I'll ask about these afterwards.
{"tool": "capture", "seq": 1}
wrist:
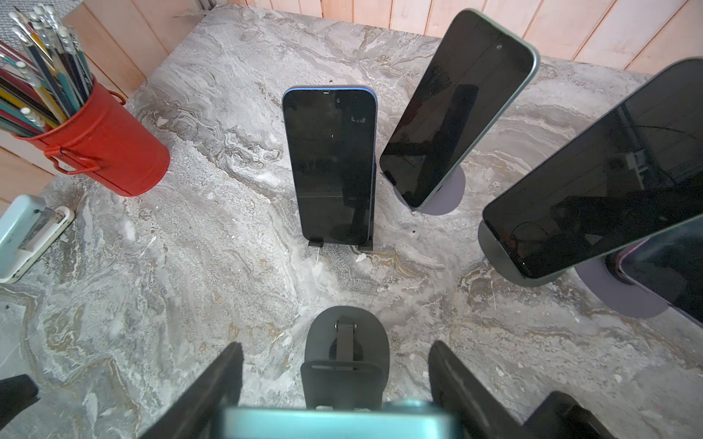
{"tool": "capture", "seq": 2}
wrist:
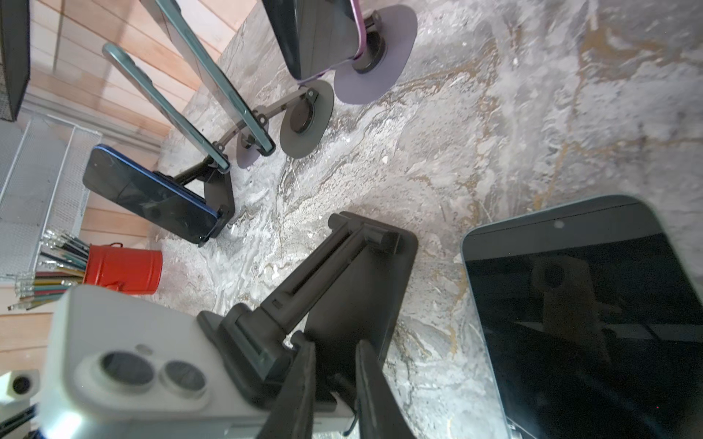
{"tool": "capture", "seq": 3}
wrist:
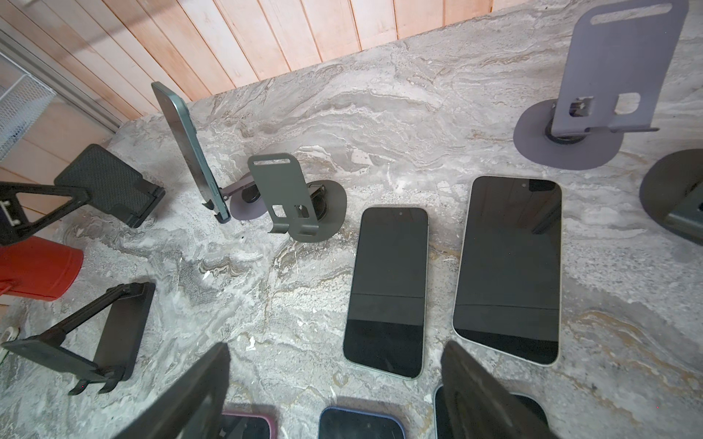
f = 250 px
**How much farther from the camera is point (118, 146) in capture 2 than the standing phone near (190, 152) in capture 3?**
17.9 inches

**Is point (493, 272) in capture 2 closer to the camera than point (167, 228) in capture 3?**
yes

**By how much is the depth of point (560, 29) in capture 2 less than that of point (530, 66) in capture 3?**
6.4 inches

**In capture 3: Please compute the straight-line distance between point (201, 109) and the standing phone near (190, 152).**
13.4 inches

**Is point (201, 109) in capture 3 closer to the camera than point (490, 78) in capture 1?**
no

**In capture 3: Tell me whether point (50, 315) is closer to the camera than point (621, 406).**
no

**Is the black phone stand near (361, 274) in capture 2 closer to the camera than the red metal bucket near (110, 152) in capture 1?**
yes

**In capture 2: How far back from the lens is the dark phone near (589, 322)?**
3.9 inches

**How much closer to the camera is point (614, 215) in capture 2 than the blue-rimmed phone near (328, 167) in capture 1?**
4.3 inches

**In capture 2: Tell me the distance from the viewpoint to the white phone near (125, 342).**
3.3 inches

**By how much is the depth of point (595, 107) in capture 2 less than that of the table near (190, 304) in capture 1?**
6.4 inches

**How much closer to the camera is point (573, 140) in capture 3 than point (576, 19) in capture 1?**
4.1 inches

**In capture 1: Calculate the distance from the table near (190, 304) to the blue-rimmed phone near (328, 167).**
8.5 inches

